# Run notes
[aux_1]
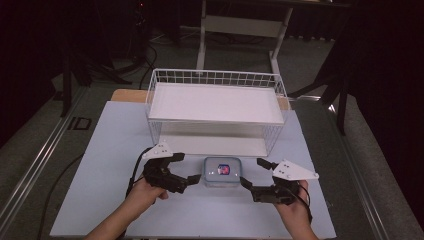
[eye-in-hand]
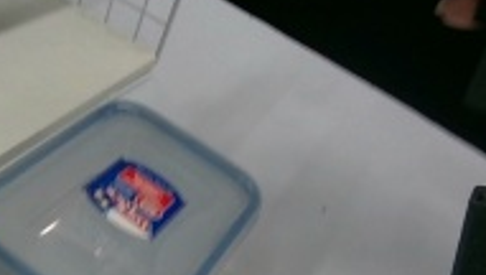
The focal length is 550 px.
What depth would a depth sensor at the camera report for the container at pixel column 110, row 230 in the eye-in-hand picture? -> 210 millimetres
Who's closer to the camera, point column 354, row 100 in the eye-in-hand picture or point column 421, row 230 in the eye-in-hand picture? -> point column 421, row 230 in the eye-in-hand picture
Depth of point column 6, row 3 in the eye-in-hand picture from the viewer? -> 365 millimetres
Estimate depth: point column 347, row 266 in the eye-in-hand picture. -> 334 millimetres
